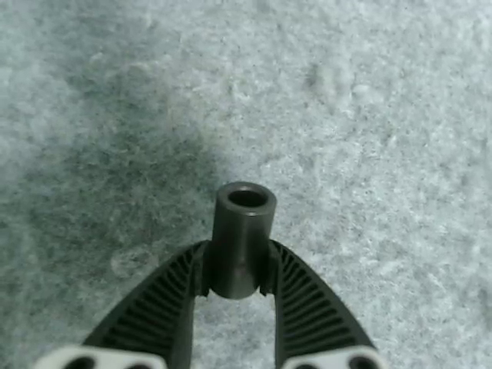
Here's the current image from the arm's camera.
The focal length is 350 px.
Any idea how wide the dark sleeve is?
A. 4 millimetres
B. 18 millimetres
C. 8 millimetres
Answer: B
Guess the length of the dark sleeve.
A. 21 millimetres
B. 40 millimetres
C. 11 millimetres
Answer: B
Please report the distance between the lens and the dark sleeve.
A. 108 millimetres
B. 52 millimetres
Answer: A
